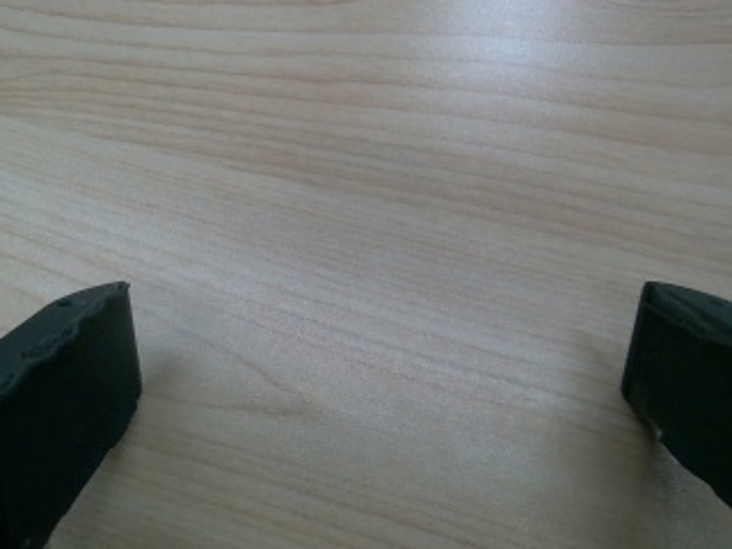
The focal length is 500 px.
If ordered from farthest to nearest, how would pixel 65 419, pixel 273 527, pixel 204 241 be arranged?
pixel 204 241, pixel 273 527, pixel 65 419

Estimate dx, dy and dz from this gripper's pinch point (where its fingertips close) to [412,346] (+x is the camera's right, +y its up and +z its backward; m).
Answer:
(0.007, -0.008, 0.010)

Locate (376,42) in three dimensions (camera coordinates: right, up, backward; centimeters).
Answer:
(0.3, 6.5, -14.0)

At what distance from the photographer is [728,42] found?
0.144 metres

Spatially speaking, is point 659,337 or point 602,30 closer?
point 659,337

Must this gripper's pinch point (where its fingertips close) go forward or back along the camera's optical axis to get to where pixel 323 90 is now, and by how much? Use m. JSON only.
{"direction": "forward", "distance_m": 0.019}

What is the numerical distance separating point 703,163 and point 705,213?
0.015 meters

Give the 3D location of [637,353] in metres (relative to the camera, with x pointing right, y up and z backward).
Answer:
(0.045, -0.013, -0.084)

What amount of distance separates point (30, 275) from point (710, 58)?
18.3cm

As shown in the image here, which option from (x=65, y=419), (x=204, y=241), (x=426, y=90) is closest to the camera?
(x=65, y=419)

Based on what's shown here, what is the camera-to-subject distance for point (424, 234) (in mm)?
114

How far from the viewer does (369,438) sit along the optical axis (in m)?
0.094

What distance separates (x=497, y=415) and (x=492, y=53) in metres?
0.099

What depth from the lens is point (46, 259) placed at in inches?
4.25

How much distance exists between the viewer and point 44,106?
12.7 cm

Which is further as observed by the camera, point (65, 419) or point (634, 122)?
point (634, 122)

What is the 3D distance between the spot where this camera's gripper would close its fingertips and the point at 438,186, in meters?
0.032

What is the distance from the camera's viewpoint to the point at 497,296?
0.355 ft

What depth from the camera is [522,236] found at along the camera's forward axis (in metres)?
0.115

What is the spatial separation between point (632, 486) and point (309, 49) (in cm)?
12.8

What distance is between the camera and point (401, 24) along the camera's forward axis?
0.143m

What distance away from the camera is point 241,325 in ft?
0.339

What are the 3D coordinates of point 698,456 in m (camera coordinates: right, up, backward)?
(0.047, -0.026, -0.073)

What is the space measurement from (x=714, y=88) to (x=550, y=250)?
0.072m

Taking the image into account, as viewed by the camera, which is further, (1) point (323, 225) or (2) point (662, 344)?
(1) point (323, 225)

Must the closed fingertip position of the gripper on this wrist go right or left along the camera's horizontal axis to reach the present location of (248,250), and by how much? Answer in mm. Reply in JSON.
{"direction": "left", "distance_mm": 29}

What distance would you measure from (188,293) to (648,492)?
9.7 cm
